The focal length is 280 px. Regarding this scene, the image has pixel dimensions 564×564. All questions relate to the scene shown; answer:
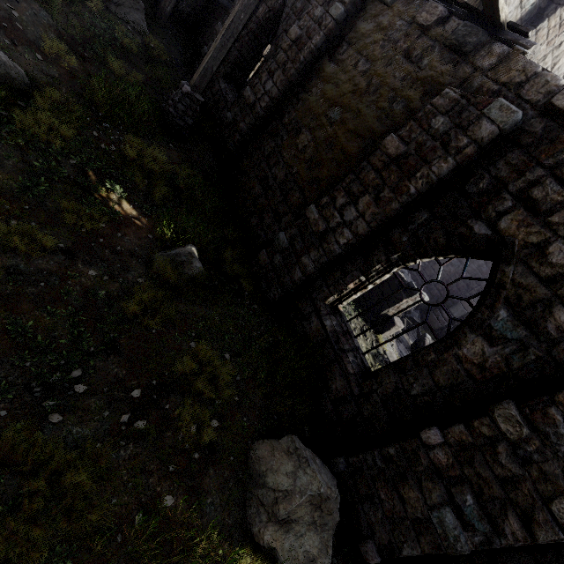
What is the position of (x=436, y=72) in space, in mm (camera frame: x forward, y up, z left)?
(5301, 3934, -2907)

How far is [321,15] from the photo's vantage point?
7238mm

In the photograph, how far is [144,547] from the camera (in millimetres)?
2719

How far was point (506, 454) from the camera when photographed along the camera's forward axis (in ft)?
11.3

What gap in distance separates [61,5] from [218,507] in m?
11.3

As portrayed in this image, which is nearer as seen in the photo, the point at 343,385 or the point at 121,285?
the point at 121,285

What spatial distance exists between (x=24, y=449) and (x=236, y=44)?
509 inches

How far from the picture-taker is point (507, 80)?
4531mm

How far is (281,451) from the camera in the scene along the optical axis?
13.5 feet

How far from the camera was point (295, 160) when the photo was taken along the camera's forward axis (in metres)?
7.32

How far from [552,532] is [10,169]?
868 cm

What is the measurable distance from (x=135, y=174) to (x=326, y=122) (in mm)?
4583

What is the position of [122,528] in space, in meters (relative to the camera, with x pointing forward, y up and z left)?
(2.79, -2.43, 1.58)

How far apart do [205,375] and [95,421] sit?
1.48 meters

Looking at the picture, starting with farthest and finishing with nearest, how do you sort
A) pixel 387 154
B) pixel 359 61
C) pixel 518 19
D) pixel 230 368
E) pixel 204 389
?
pixel 518 19 → pixel 359 61 → pixel 387 154 → pixel 230 368 → pixel 204 389

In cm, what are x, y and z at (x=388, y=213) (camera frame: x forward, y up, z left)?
(511, 124, -192)

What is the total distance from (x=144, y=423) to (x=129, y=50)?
35.1ft

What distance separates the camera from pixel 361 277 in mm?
5582

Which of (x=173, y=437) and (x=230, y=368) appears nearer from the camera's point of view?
(x=173, y=437)

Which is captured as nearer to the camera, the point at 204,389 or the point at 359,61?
the point at 204,389

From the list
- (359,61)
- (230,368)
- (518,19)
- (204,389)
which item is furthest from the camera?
(518,19)

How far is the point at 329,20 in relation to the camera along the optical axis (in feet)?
23.0

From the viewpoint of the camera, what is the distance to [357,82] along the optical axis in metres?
6.48
